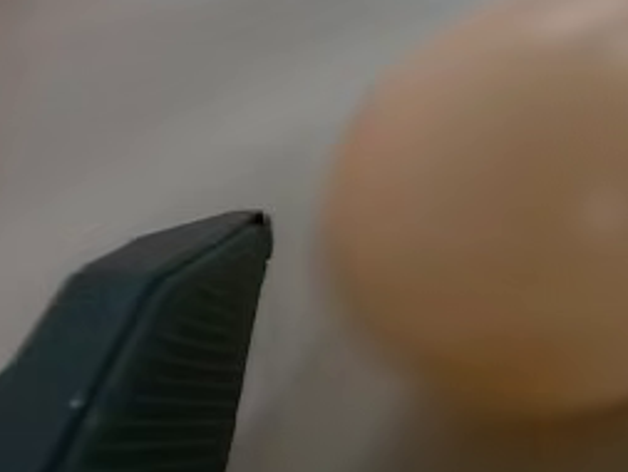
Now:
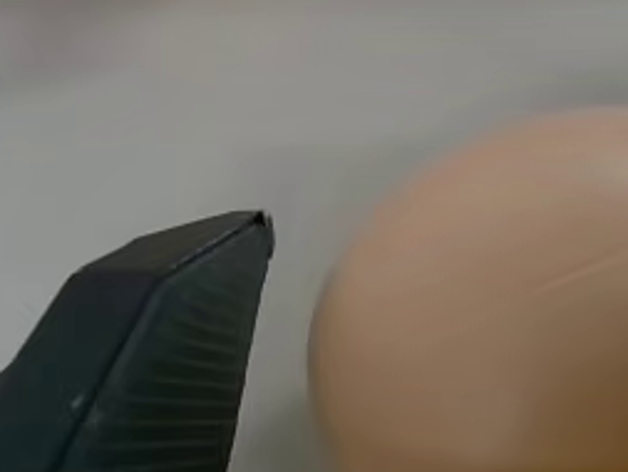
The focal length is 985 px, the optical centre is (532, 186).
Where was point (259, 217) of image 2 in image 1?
on the gripper
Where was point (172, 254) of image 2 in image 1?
on the gripper
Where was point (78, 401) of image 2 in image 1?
on the gripper
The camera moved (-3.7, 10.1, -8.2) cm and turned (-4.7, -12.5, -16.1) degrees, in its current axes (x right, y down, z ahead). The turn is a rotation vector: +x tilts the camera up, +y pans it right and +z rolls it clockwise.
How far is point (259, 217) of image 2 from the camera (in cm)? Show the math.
In image 1: it moves with the camera, so can't triangulate
Depth ≈ 8.4 cm
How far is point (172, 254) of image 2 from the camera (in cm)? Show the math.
In image 1: it moves with the camera, so can't triangulate
Depth ≈ 8.0 cm
